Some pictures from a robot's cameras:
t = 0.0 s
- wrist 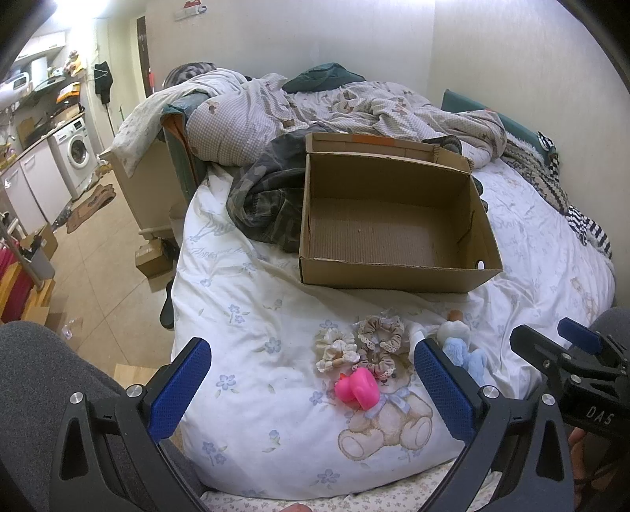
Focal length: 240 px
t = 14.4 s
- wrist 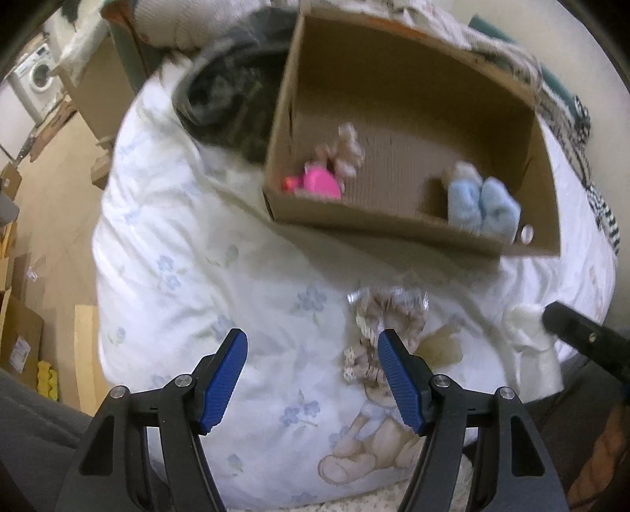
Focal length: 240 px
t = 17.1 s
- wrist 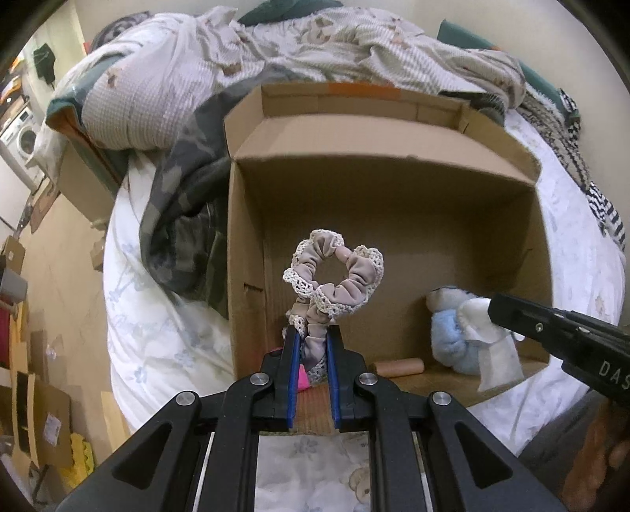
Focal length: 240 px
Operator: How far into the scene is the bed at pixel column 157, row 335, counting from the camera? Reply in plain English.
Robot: Along the camera's viewing axis, the bed at pixel column 157, row 335 is 22.4 cm out.
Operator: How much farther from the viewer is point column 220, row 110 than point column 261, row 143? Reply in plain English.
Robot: The additional distance from the camera to point column 220, row 110, beyond point column 261, row 143, is 8.7 cm.
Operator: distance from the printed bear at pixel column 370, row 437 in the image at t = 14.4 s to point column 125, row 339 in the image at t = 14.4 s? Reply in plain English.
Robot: A string stretched from the printed bear at pixel column 370, row 437 in the image at t = 14.4 s to point column 125, row 339 in the image at t = 14.4 s would measure 22.4 cm.
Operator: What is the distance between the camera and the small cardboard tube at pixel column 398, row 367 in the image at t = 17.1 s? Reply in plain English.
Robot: The small cardboard tube at pixel column 398, row 367 in the image at t = 17.1 s has a depth from the camera of 21.4 cm.
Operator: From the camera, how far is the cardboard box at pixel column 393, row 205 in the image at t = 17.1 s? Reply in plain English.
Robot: From where the picture was taken, the cardboard box at pixel column 393, row 205 in the image at t = 17.1 s is about 23.8 cm away.
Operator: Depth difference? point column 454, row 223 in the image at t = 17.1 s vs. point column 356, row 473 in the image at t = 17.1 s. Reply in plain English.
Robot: Along the optical axis, point column 454, row 223 in the image at t = 17.1 s is offset behind point column 356, row 473 in the image at t = 17.1 s by 7.8 cm.
